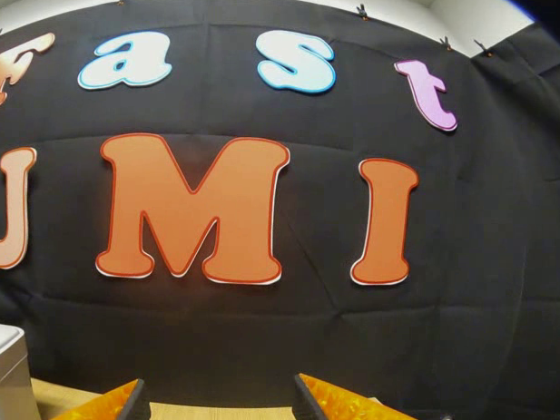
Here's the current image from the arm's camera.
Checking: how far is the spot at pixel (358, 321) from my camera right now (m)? Roughly 0.666m
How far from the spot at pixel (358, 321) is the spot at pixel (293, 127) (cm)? Roughly 55.2cm
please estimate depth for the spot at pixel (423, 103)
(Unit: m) Roughly 0.764m
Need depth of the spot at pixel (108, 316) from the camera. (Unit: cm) Roughly 52.3cm
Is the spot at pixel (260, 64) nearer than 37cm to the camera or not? No
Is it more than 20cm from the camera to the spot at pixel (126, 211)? Yes
